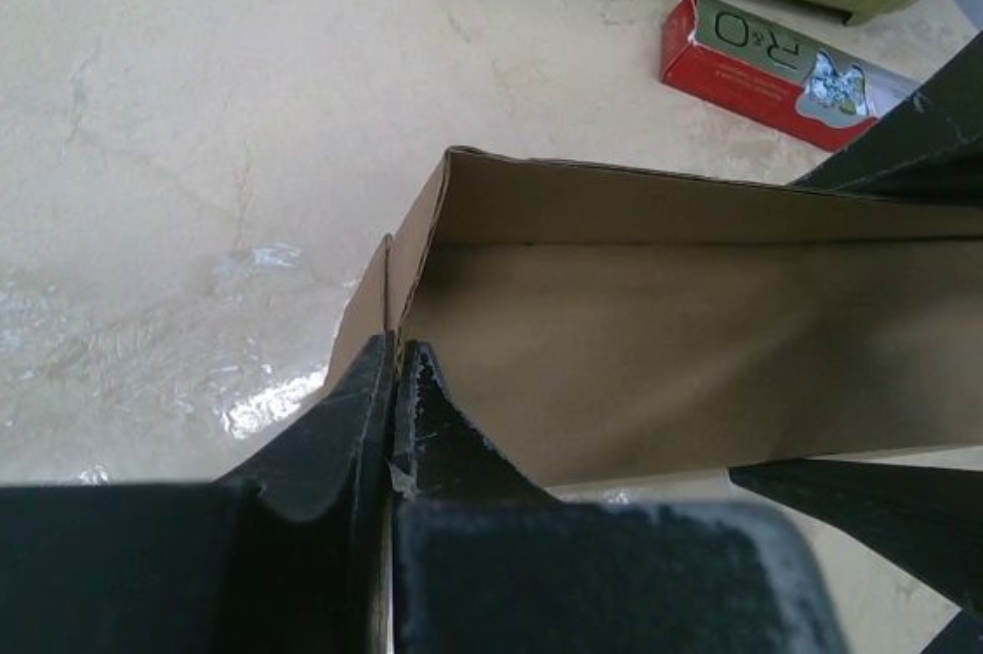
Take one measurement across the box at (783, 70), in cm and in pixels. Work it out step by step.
Real span ≈ 6.1 cm
Endpoints: (763, 121), (799, 33)
Span in pixels = √((799 - 763)² + (121 - 33)²) = 95 px
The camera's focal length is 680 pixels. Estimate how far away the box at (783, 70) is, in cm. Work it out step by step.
Depth = focal length · real span / span in pixels = 680 · 6.1 / 95 = 43.7 cm
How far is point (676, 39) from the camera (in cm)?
44.4
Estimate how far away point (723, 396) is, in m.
0.167
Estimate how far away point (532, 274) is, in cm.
16.7
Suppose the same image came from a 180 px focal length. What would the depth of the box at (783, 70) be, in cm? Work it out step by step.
Depth = focal length · real span / span in pixels = 180 · 6.1 / 95 = 11.6 cm
